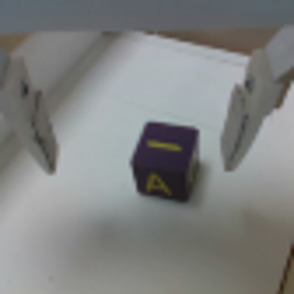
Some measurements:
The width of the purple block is 3.5 cm.
